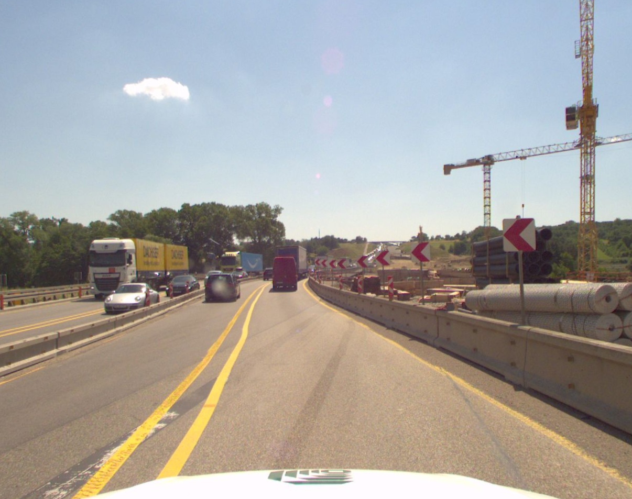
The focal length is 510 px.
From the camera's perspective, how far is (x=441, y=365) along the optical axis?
8.40 metres

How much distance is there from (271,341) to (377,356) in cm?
335

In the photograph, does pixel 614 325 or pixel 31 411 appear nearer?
pixel 31 411

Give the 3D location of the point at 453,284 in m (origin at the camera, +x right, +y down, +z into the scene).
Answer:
(11.07, 2.84, 41.28)

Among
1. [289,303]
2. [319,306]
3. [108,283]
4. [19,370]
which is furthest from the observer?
[108,283]

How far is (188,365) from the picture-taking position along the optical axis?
891cm

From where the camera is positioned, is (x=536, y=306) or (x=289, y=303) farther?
(x=289, y=303)

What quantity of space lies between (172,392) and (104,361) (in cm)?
362

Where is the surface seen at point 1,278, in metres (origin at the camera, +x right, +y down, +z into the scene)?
(-16.19, 1.47, 25.75)

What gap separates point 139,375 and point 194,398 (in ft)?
7.66

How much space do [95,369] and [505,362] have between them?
6.87 m

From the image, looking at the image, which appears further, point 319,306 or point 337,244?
point 337,244

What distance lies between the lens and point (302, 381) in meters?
7.36

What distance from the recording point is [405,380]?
7340 millimetres

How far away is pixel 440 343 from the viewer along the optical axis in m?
10.5

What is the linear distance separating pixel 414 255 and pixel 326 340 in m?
3.24

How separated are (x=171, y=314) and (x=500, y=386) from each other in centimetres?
1659

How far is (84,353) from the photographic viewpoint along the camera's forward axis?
10812 millimetres

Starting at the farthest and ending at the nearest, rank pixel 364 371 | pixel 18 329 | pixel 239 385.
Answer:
pixel 18 329
pixel 364 371
pixel 239 385

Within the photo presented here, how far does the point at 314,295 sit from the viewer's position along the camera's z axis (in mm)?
34575

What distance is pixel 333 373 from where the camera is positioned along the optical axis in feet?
26.1

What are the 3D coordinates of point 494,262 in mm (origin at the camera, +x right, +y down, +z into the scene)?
(5959, 443, 17122)

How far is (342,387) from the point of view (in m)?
6.90
